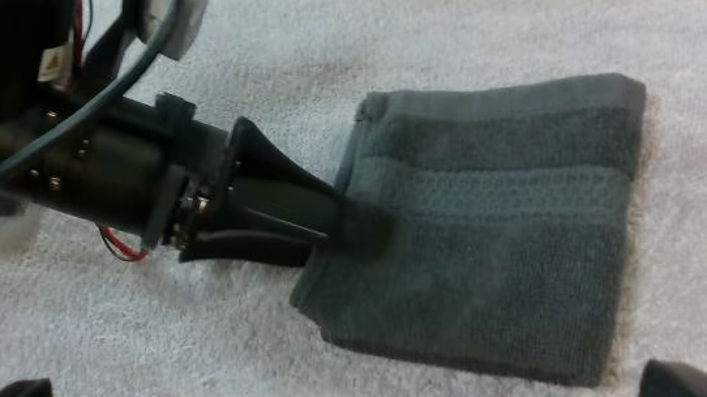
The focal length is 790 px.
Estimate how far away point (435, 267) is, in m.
0.406
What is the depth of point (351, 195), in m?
0.438
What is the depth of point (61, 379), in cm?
47.7
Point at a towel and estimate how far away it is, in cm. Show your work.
Position in the image: (498, 243)
Endpoints: (349, 195), (628, 234)
Size in pixels = sqrt((628 - 349)^2 + (234 - 195)^2) = 282 px
True size: about 14.3 cm
Distance = focal length * true size / size in pixels = 790 * 14.3 / 282 = 40.1 cm
